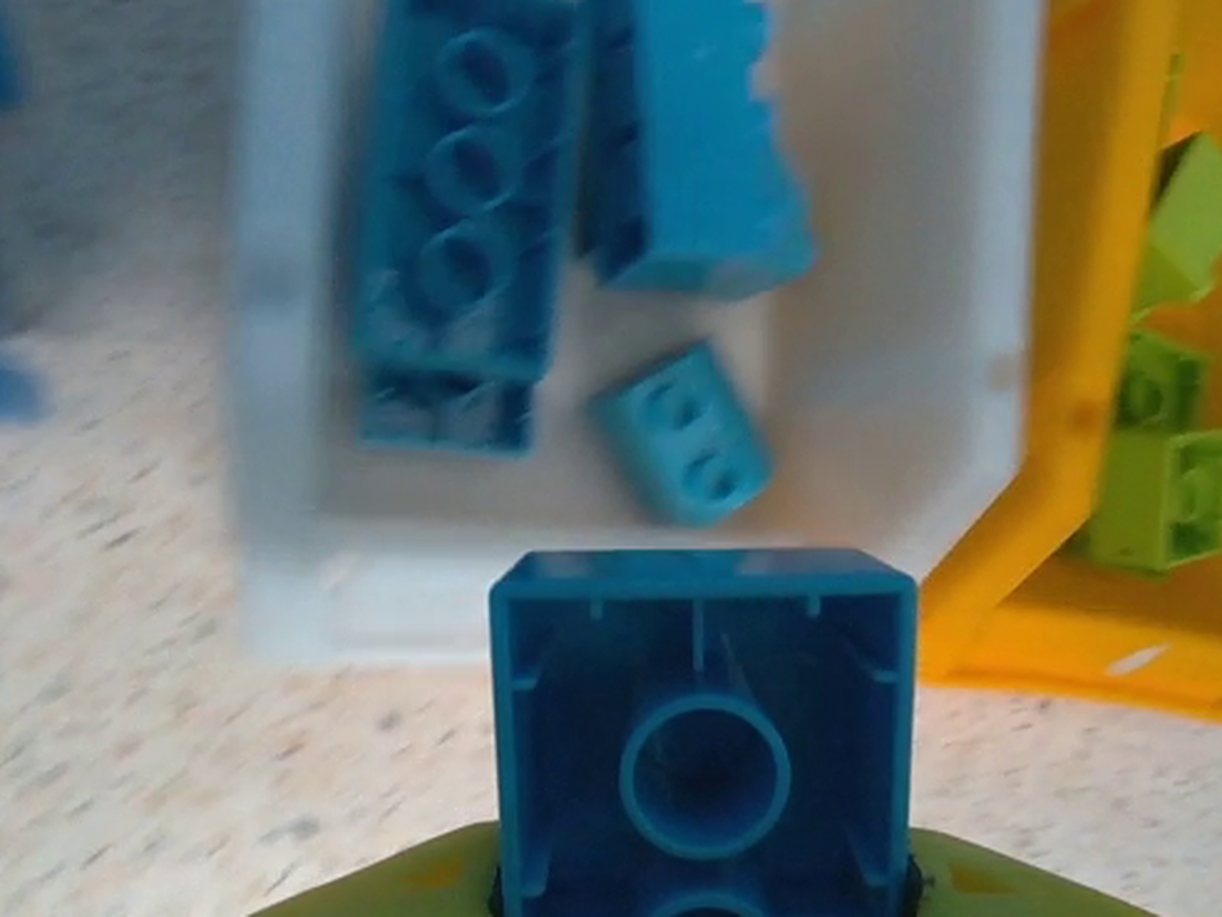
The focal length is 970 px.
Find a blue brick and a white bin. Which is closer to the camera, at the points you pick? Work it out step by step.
Blue brick: at (706, 704), depth: about 7.4 cm
White bin: at (882, 369), depth: about 18.0 cm
Comparison: 7.4 < 18.0
Closer: blue brick
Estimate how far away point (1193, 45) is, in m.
0.24
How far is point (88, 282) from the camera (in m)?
0.18
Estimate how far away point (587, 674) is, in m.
0.08
